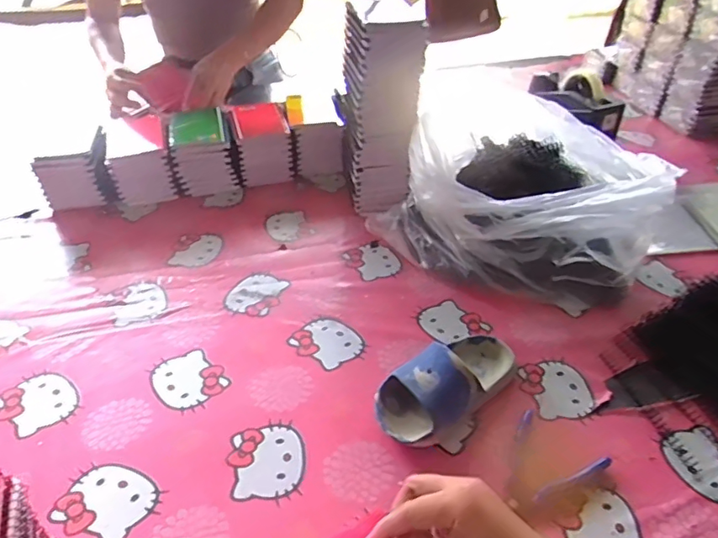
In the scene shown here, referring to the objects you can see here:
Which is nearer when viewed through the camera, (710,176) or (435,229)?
(435,229)

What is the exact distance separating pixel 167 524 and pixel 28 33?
5.240 ft

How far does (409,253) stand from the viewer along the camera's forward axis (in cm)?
77.5

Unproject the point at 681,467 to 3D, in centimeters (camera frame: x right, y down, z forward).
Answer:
(31.0, 19.1, 52.2)

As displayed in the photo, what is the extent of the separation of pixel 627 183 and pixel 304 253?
452 mm

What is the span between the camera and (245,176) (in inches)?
35.93

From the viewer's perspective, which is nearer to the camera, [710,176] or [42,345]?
[42,345]

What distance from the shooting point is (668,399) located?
1.898 ft

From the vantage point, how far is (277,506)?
496 mm

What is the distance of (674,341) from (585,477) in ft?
0.697

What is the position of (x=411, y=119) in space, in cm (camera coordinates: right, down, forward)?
(7.6, -21.5, 78.1)

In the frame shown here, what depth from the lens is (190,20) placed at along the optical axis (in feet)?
4.211

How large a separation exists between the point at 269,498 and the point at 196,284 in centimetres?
32.9

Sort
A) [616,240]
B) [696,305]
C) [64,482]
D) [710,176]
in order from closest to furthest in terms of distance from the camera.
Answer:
[64,482] → [696,305] → [616,240] → [710,176]

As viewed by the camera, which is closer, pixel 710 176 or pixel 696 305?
pixel 696 305

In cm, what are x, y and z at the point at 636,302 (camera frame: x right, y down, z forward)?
(35.1, 4.2, 68.6)

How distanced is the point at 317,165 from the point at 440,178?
0.297m

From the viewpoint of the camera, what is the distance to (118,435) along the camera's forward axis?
1.811 feet

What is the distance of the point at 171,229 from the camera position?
86.6cm

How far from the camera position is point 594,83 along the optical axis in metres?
1.053

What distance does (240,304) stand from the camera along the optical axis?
708 millimetres

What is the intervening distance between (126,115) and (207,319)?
2.008ft

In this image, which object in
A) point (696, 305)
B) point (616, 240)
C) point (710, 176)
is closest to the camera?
point (696, 305)
